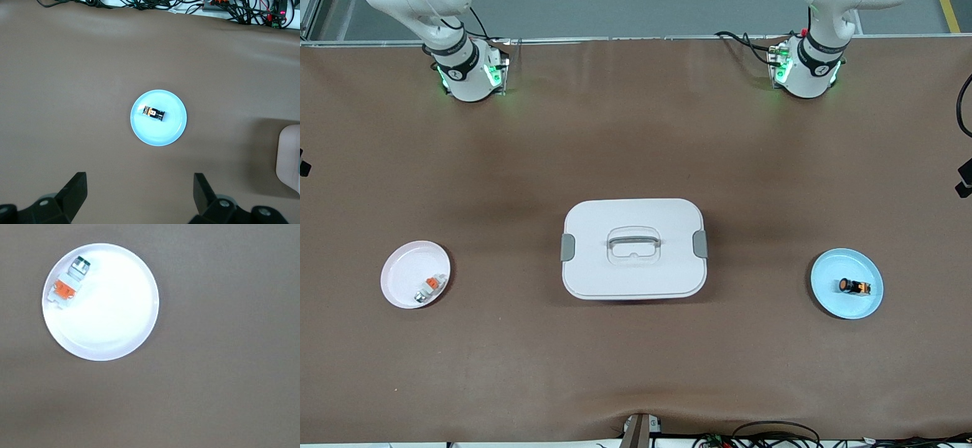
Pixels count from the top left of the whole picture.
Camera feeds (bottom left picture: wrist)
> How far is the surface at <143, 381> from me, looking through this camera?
628 mm.
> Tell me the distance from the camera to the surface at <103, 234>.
594 mm.
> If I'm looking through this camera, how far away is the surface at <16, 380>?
599 mm.
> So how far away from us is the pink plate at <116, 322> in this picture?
607 mm.
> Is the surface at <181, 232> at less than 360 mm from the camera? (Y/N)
N.
